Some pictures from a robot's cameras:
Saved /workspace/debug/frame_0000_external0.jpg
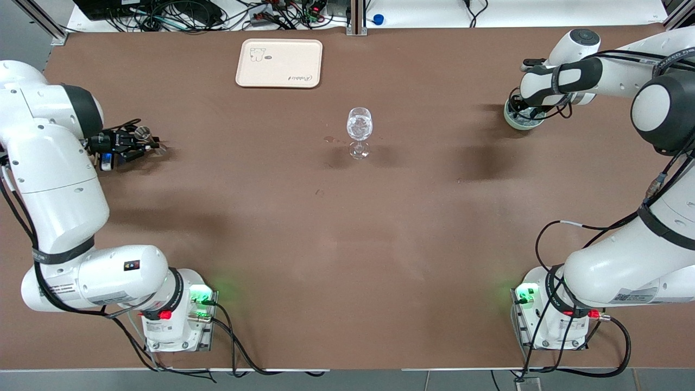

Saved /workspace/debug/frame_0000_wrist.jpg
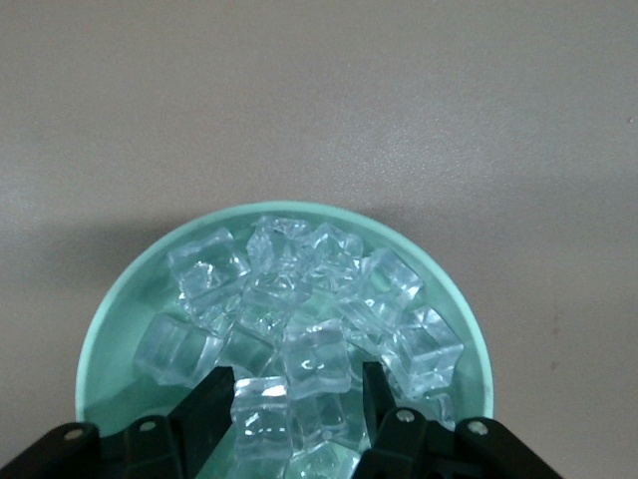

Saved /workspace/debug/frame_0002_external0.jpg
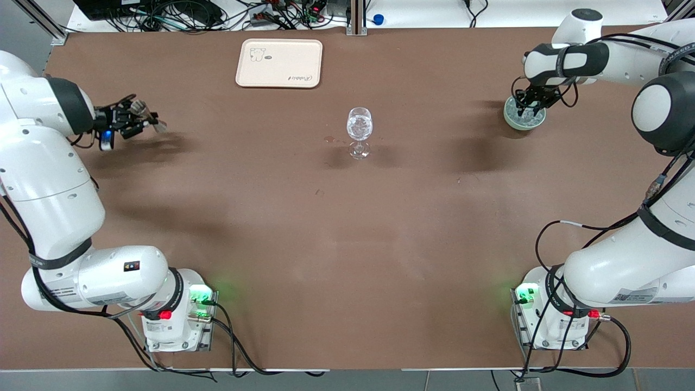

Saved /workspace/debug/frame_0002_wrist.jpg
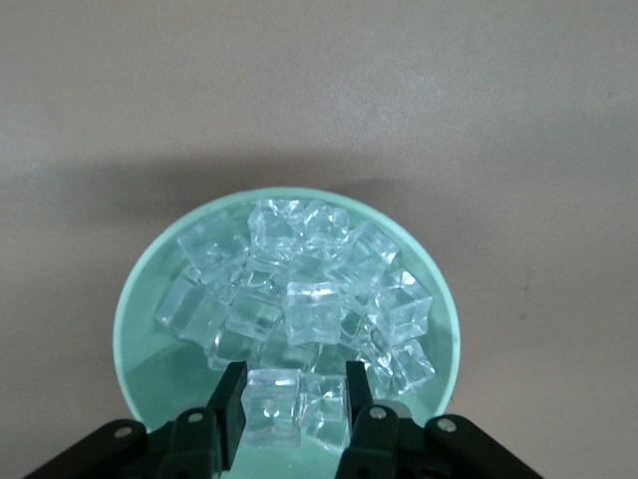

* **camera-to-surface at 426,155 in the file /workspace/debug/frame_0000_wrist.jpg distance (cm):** 16.5
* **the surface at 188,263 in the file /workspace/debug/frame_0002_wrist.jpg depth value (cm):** 15.9
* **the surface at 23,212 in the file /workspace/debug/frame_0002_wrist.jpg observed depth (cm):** 18.6
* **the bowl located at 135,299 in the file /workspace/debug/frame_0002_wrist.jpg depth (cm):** 14.9
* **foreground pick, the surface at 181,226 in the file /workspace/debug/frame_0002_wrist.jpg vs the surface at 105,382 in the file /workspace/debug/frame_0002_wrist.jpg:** surface at 181,226 in the file /workspace/debug/frame_0002_wrist.jpg
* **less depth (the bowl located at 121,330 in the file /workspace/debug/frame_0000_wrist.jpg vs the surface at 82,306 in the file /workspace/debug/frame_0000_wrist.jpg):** bowl located at 121,330 in the file /workspace/debug/frame_0000_wrist.jpg
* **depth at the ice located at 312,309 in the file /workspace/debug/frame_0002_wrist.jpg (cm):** 16.3
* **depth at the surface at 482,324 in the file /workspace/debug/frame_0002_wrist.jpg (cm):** 20.1
